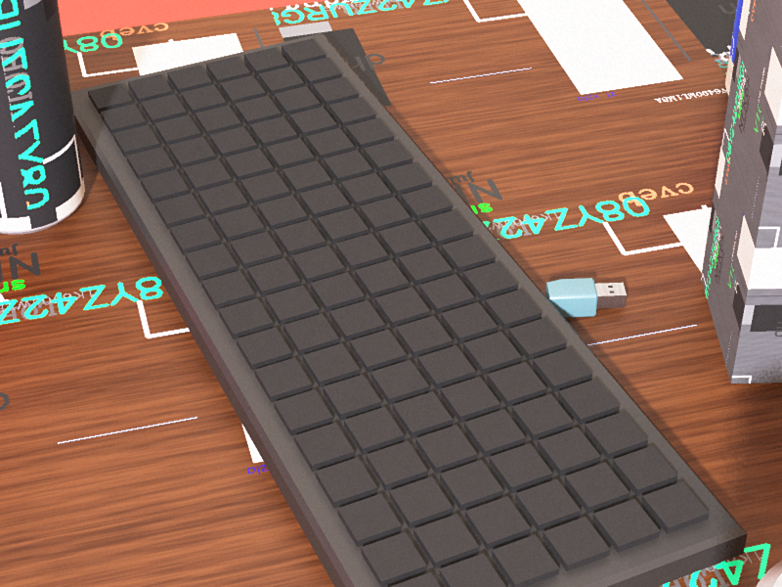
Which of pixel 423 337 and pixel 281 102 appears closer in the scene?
pixel 423 337

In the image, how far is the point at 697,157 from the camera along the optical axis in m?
0.73

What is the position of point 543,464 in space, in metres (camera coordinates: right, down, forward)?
(0.052, 0.058, 0.558)

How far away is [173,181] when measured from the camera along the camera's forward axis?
2.255ft

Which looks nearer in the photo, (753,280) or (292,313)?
(753,280)

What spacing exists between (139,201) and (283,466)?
169 mm

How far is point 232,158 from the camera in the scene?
0.70 meters

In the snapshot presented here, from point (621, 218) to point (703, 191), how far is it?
0.141 ft

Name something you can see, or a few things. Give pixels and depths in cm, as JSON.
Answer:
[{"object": "plug", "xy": [585, 296], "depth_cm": 63.8}]

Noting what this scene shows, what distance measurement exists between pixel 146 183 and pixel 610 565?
0.27 meters

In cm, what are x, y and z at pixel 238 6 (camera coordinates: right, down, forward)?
(-23.4, -43.9, 249.3)

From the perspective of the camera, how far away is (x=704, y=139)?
0.74 meters

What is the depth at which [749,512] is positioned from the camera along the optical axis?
0.56 m

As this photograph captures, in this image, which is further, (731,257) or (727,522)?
(731,257)

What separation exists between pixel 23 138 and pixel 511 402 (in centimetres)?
22.7

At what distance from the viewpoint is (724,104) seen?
765 millimetres

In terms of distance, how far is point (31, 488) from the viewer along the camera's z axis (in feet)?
1.88

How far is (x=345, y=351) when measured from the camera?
60.3cm
